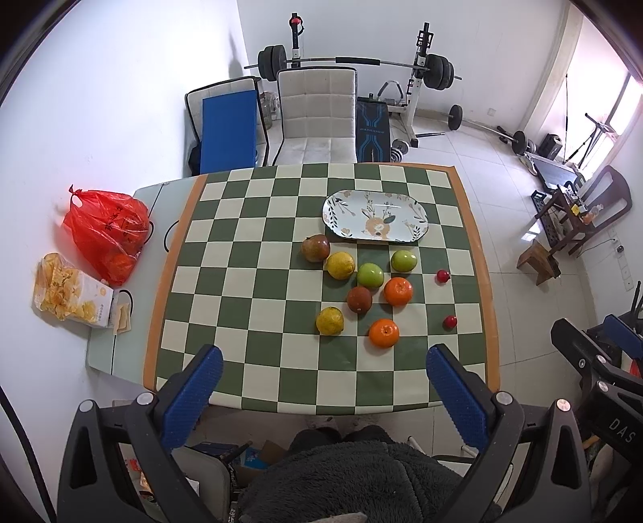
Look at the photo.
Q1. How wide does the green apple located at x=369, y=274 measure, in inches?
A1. 2.2 inches.

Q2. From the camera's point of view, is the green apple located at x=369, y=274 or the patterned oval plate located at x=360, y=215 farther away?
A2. The patterned oval plate.

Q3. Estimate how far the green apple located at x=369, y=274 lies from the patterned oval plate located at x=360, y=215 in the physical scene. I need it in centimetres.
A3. 19.1 centimetres.

